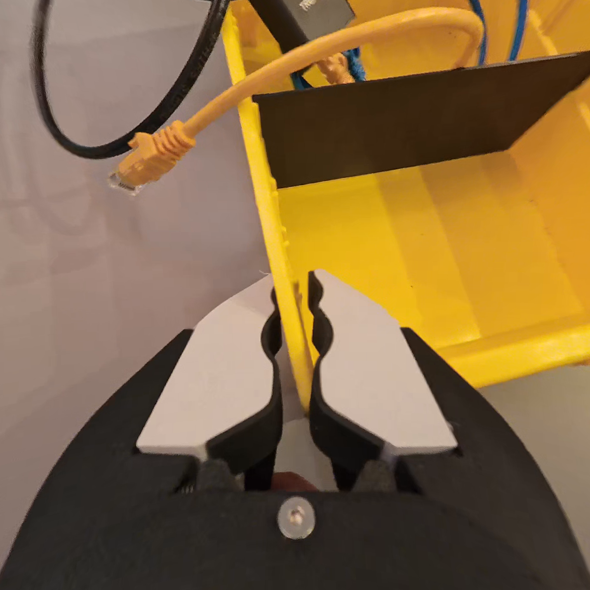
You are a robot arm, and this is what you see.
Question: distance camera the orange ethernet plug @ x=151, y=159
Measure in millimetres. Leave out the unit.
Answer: 132

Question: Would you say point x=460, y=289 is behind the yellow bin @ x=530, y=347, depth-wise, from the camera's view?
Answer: Yep

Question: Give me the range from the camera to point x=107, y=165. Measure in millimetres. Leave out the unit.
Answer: 221

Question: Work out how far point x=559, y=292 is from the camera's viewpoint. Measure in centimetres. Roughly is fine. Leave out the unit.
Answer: 21

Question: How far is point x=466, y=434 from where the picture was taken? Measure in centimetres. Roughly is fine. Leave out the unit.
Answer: 6

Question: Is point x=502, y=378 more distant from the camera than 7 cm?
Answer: Yep

